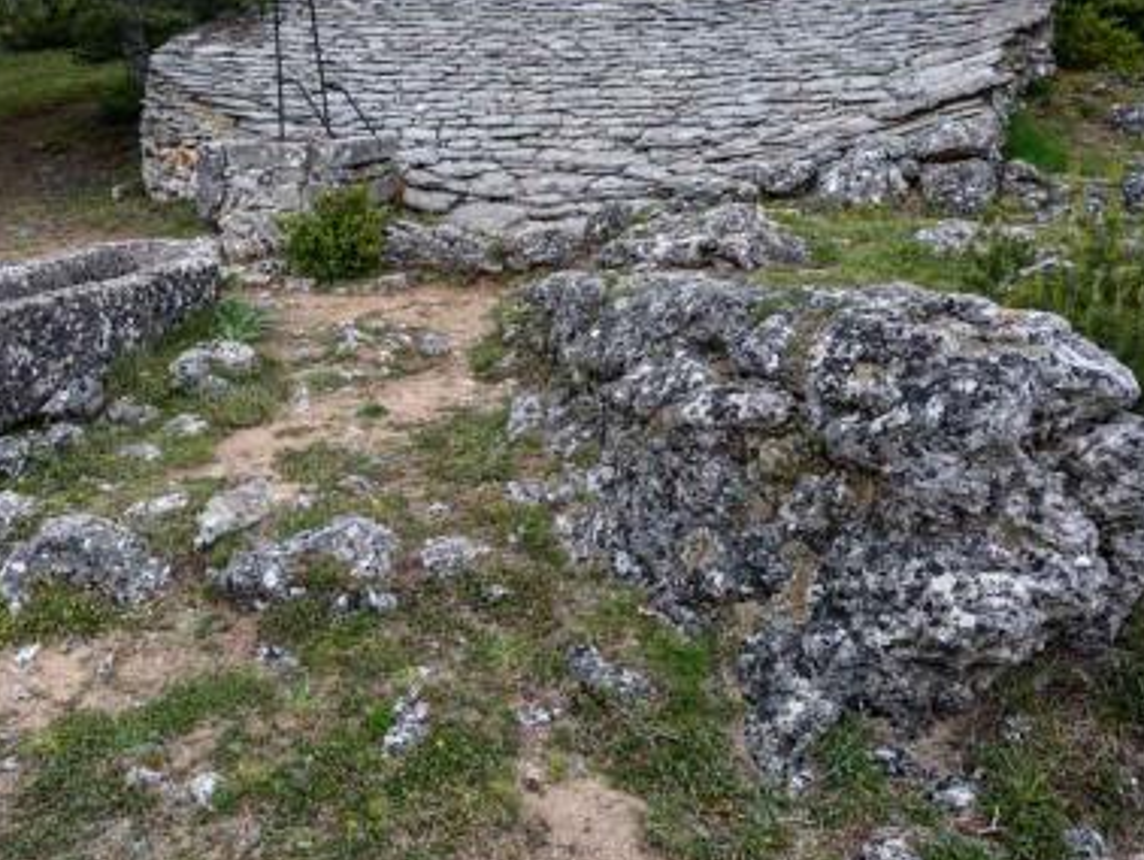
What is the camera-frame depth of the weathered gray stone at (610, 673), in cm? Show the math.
Opposite edges: (569, 653), (647, 696)
Real span across the view ≈ 39.4 cm
Apparent span = √((647 − 569)² + (696 − 653)²) = 89 px
Focal length ≈ 920 px
Distance from the camera = focal length × real span ÷ apparent span = 920 × 39.4 ÷ 89 = 407.3 cm
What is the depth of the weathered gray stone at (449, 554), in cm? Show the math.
Opposite edges: (417, 563), (488, 545)
Real span across the view ≈ 37.8 cm
Apparent span = √((488 − 417)² + (563 − 545)²) = 73 px
Distance from the camera = focal length × real span ÷ apparent span = 920 × 37.8 ÷ 73 = 476.4 cm
